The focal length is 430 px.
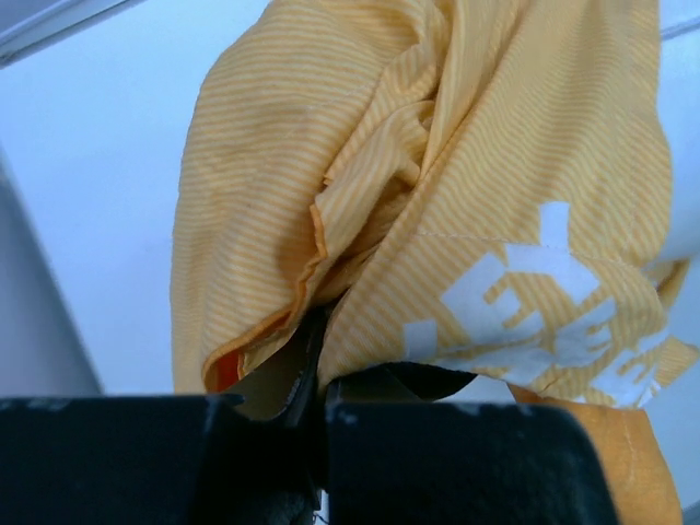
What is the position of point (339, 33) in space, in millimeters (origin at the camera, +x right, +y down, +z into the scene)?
(-2, -65, 118)

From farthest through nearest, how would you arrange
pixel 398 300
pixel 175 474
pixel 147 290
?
1. pixel 147 290
2. pixel 398 300
3. pixel 175 474

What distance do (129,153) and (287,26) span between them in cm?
37.2

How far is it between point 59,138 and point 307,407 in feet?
1.587

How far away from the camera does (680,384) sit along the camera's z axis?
40.1 cm

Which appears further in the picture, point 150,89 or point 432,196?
point 150,89

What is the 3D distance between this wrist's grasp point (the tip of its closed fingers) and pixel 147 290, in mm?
326

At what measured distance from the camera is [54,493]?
0.029 meters

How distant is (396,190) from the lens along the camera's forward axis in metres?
0.107

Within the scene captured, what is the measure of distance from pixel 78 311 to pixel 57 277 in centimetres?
4.1

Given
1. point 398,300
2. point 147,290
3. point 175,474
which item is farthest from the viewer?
point 147,290

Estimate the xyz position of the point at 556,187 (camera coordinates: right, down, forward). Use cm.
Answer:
(5.0, -1.9, 10.2)

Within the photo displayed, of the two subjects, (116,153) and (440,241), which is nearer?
(440,241)

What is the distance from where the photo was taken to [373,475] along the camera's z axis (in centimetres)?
2.9

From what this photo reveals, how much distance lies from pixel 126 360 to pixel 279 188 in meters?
0.380

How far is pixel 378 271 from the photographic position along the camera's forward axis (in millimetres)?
93

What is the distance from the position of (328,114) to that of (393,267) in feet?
0.151

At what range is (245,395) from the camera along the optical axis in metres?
0.076

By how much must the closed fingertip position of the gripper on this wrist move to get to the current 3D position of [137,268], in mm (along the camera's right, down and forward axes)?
(-200, -15, 267)

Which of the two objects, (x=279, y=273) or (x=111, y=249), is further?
(x=111, y=249)

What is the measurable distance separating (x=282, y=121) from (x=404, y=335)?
0.065 m

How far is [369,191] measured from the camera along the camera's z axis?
99 mm

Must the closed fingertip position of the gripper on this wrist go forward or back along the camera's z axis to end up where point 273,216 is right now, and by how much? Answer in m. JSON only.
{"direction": "back", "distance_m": 0.043}

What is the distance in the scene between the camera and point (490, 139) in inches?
4.21

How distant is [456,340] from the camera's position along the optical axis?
92mm

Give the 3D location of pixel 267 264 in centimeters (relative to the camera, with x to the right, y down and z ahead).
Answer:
(-2.0, -0.1, 10.6)

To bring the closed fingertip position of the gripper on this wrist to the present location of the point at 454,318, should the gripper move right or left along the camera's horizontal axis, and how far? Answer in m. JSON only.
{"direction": "right", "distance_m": 0.028}
